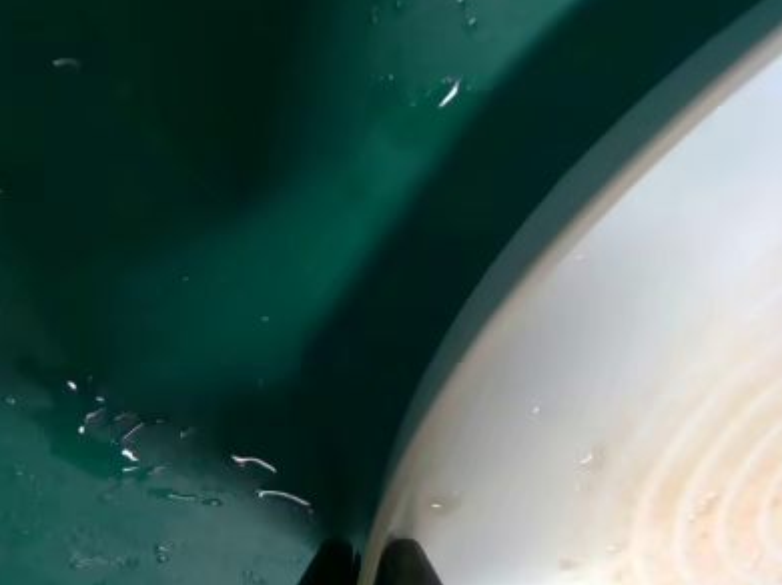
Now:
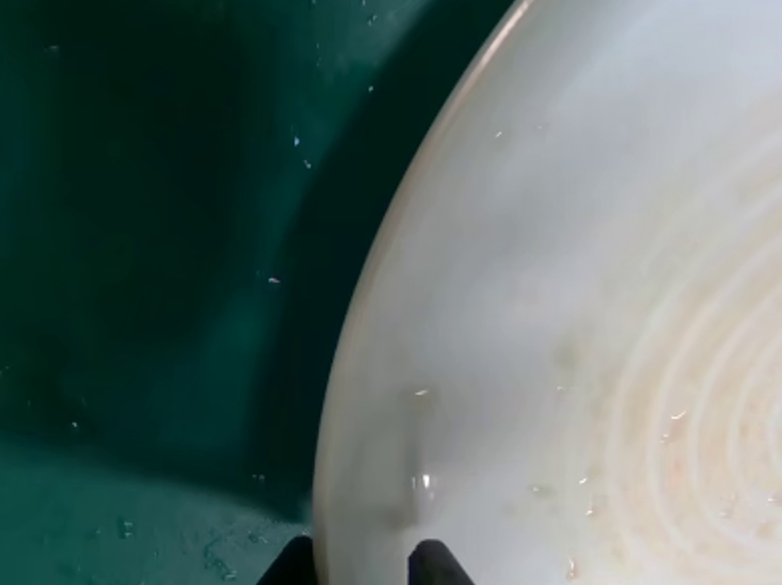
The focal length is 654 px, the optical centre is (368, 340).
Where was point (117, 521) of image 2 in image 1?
[153, 549]
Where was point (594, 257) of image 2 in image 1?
[693, 298]
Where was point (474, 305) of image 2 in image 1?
[553, 347]
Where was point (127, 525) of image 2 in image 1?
[164, 552]
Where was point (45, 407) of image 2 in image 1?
[73, 450]
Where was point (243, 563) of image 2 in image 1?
[283, 581]
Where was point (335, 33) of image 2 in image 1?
[427, 43]
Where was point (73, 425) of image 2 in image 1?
[105, 466]
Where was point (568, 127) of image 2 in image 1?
[692, 158]
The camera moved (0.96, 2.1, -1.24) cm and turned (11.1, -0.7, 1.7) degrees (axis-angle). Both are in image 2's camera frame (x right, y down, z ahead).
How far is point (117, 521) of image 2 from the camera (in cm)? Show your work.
In image 1: (153, 549)
Lens distortion: small
Corrected for the turn = (153, 549) rotated by (-11.1, 0.7, -1.7) degrees = (152, 706)
Disparity in y = 706 - 521 = 185 px
Pixels from centre = 706 - 340 = 366 px
Depth = (focal length · move down - pixels from centre · move ahead) / disparity = (654 · 2.1 - 366 · (-1.24)) / 185 = (1373.4 - (-453.84)) / 185 = 1827.24 / 185 = 9.9 cm
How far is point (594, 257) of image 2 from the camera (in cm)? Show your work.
In image 1: (693, 298)
Lens distortion: small
Corrected for the turn = (693, 298) rotated by (-11.1, 0.7, -1.7) degrees = (705, 415)
Disparity in y = 415 - 257 = 158 px
Pixels from centre = 415 - 340 = 75 px
Depth = (focal length · move down - pixels from centre · move ahead) / disparity = (654 · 2.1 - 75 · (-1.24)) / 158 = (1373.4 - (-93)) / 158 = 1466.4 / 158 = 9.3 cm
